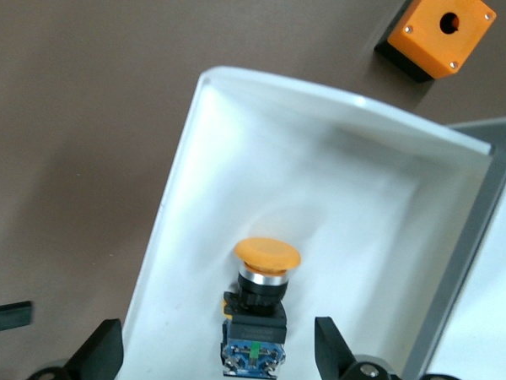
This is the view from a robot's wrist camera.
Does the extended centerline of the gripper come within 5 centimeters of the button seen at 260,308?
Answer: yep
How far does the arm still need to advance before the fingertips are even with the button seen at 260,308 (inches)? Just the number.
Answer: 1.0
